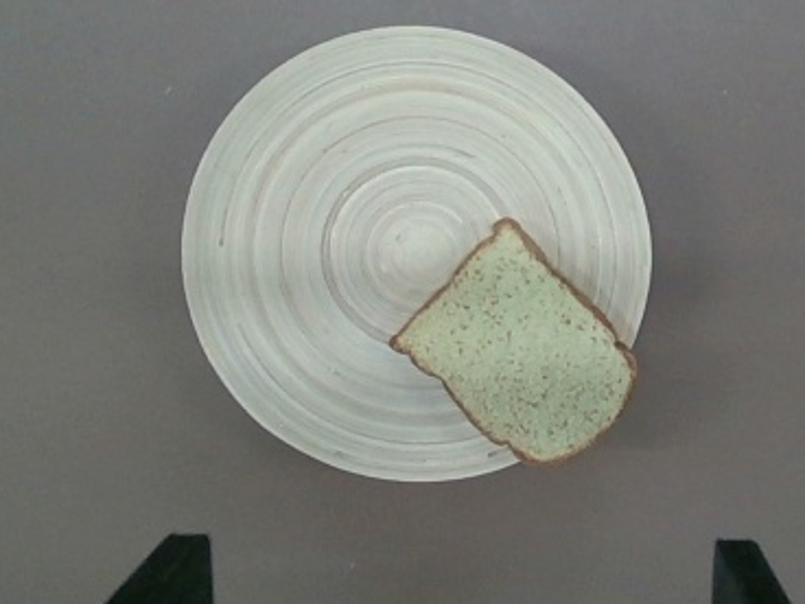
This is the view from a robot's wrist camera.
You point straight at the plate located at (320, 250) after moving 12 centimetres left and 2 centimetres up.
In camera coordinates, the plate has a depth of 57 centimetres.
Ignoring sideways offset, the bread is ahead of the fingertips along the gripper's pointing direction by 38 centimetres.
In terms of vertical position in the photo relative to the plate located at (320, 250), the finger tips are further down.
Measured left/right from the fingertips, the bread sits 1 centimetre right.
